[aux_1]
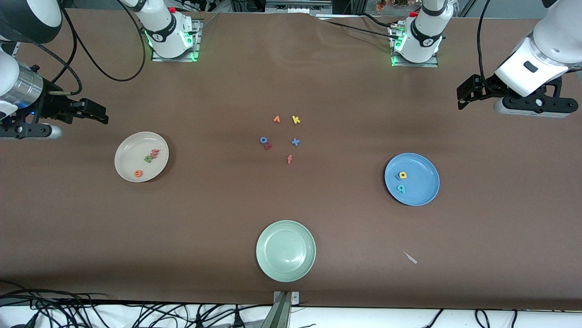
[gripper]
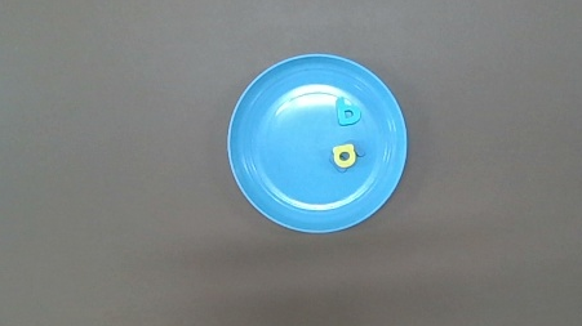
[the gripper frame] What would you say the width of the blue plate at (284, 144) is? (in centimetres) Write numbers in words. twenty centimetres
